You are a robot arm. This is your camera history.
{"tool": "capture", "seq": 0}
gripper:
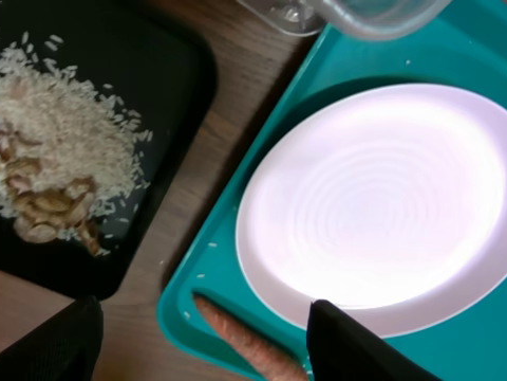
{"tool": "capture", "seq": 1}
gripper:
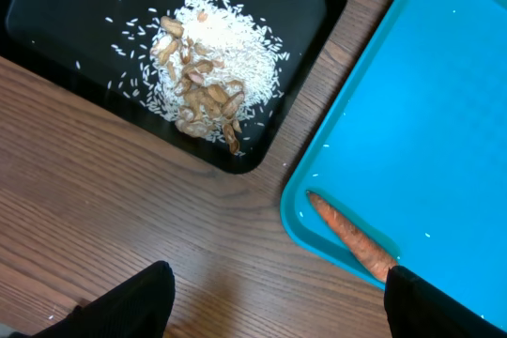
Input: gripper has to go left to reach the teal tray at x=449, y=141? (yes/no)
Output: no
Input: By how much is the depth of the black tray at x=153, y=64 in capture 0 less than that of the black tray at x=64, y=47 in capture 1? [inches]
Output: 2.8 inches
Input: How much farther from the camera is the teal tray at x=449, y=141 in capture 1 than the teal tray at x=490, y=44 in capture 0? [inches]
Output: 4.5 inches
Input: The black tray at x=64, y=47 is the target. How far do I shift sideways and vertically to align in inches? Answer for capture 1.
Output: 7.7 inches left / 2.0 inches up
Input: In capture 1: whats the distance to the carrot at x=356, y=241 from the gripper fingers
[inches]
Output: 8.5 inches
